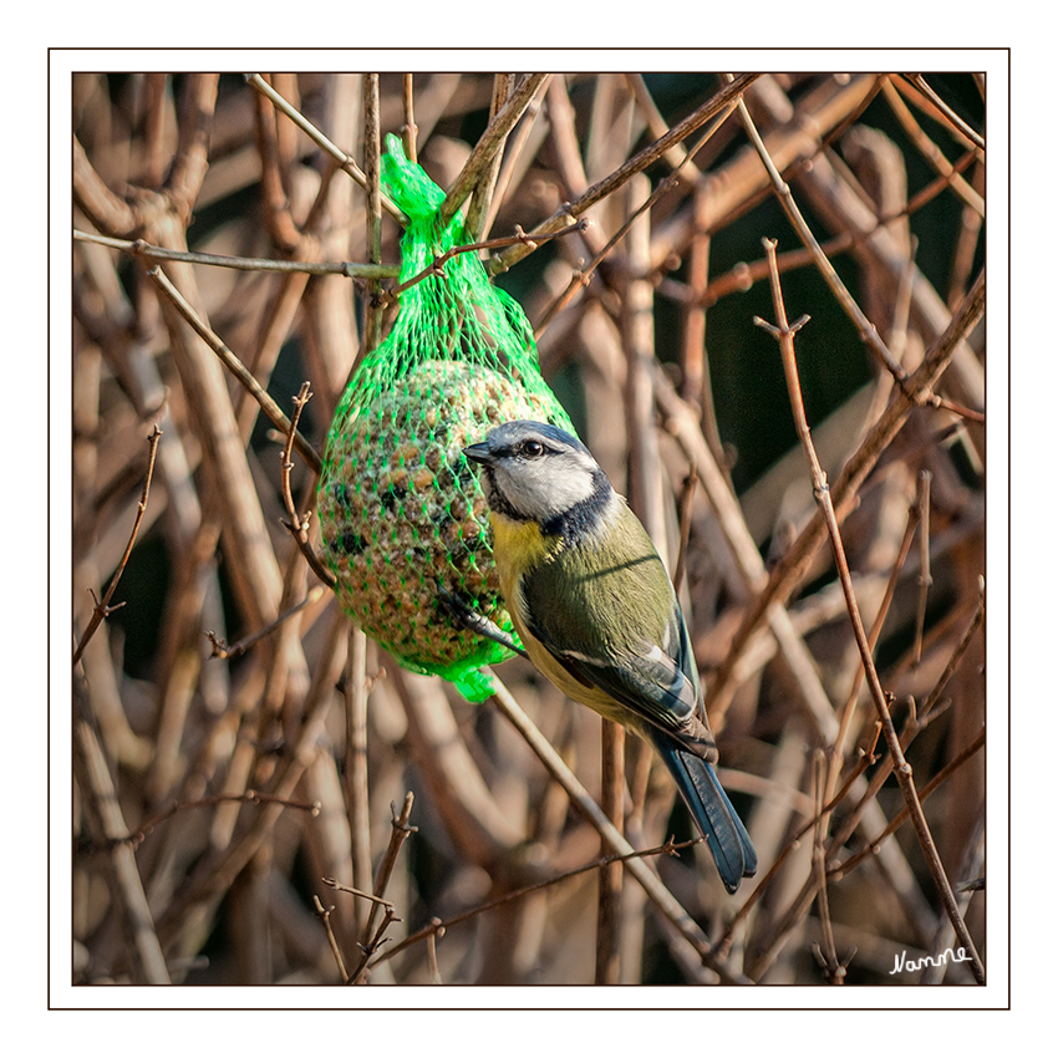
Input: How far off is the thin twig at 856,624 from the blue tit bird at 601,613? In millimeters, please.
Output: approx. 56 mm
Input: Let's figure out how wide the green mesh net bag at 418,449 is. In millimeters, please.
Output: approx. 54 mm
Input: What is the real-world size of the thin twig at 856,624 at its longest? In millimeters, please.
Output: approx. 173 mm
Input: Along the viewing direction, how far away is the green mesh net bag at 418,449? In millimeters, please.
Output: approx. 364 mm
